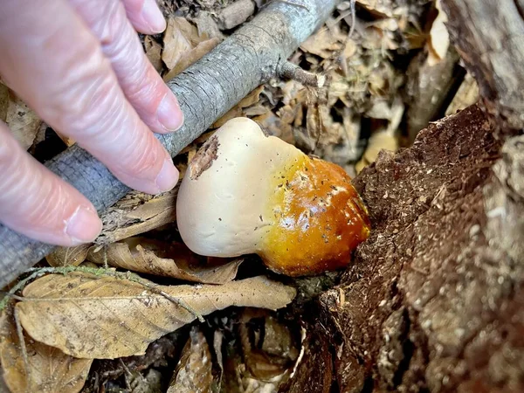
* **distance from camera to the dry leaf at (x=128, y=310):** 0.241m
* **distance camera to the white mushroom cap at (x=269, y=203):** 0.249m
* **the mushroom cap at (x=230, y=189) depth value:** 0.240m
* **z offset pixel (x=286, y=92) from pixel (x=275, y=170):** 0.068m
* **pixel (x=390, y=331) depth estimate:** 0.204m
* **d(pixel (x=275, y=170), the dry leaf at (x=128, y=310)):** 0.069m
